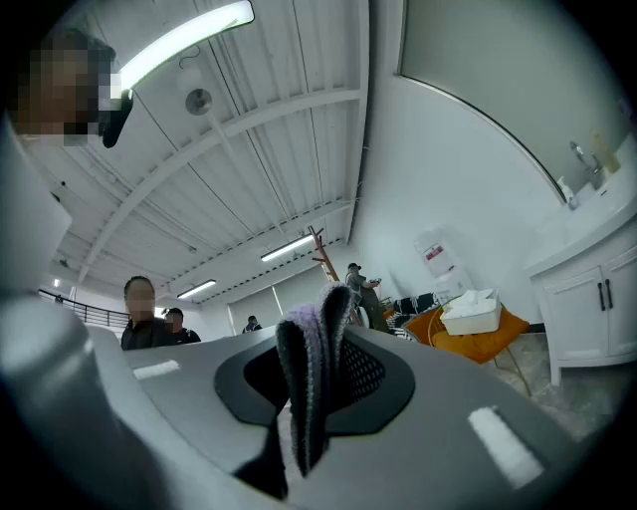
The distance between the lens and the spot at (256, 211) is 2.27 m.
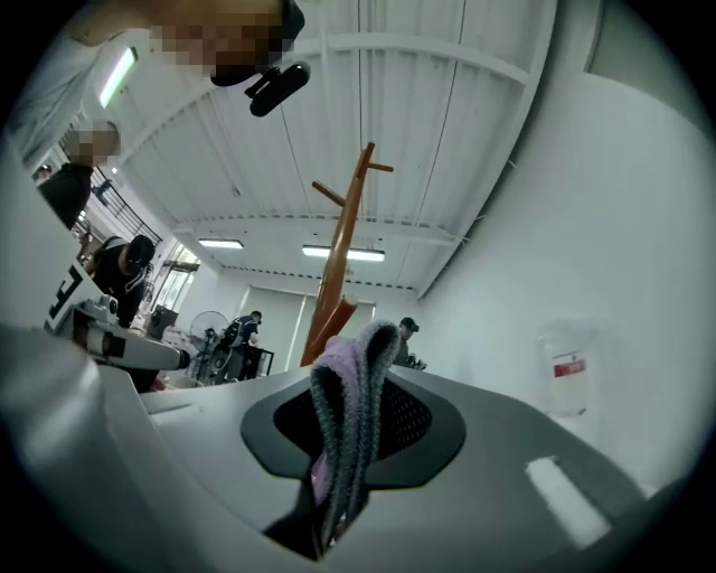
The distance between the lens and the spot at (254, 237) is 2.86 m.
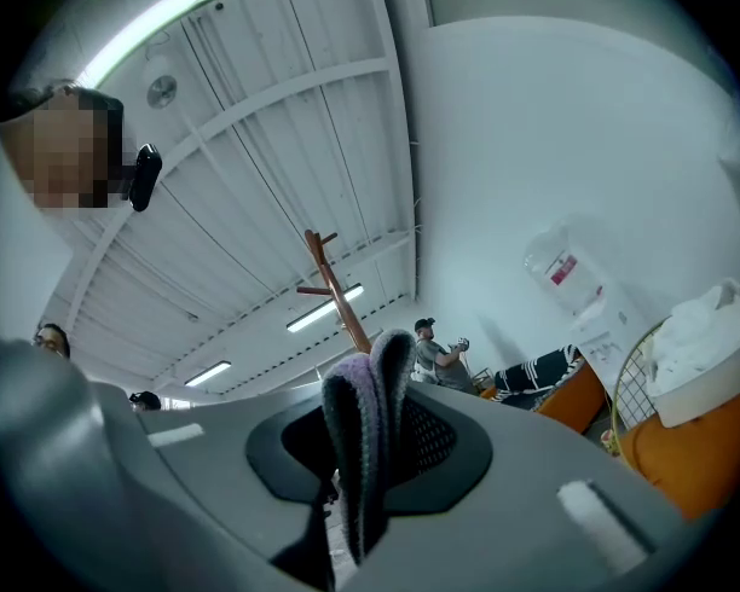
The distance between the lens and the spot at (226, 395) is 3.75 m.
